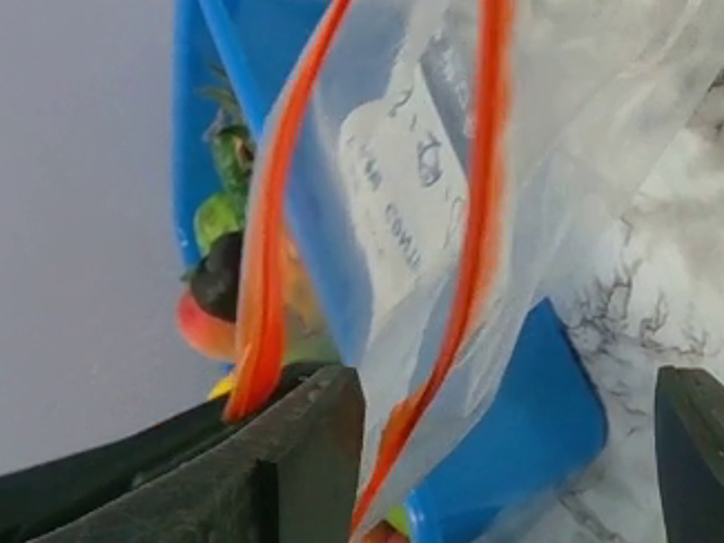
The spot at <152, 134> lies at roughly 82 cm from the camera.
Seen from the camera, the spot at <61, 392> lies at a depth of 80 cm.
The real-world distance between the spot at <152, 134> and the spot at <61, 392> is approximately 21 cm.
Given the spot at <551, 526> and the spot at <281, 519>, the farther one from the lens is the spot at <551, 526>.
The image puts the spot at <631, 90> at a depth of 41 cm.
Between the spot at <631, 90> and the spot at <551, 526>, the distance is 30 cm.
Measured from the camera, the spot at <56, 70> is 80 cm away.
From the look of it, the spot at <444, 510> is 44 cm from the camera.
